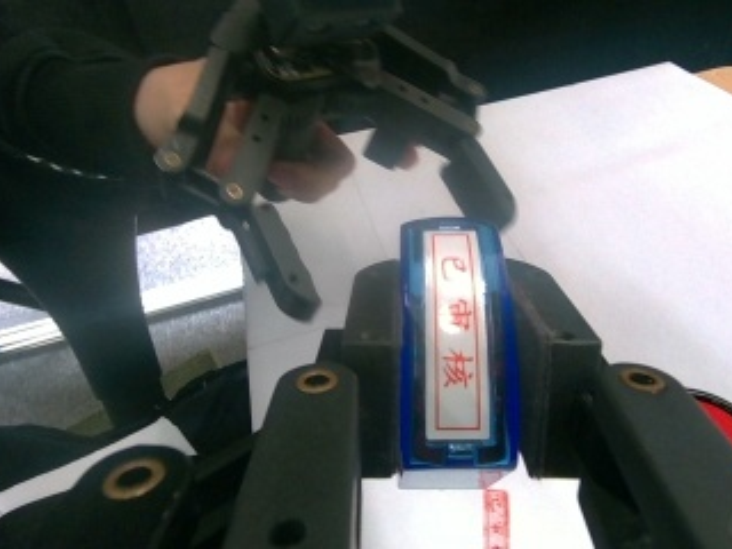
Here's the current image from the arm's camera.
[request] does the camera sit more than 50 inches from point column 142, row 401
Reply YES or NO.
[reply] NO.
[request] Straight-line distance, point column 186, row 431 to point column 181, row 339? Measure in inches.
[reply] The distance separating point column 186, row 431 and point column 181, row 339 is roughly 40.5 inches.
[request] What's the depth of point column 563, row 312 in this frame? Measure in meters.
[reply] The camera is separated from point column 563, row 312 by 0.079 meters.
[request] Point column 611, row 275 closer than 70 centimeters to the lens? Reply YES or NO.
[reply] YES.
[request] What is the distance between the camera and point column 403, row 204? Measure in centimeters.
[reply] From the viewpoint of this photo, point column 403, row 204 is 41.6 centimeters away.
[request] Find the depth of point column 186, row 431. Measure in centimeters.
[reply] In this image, the depth of point column 186, row 431 is roughly 37.7 centimeters.
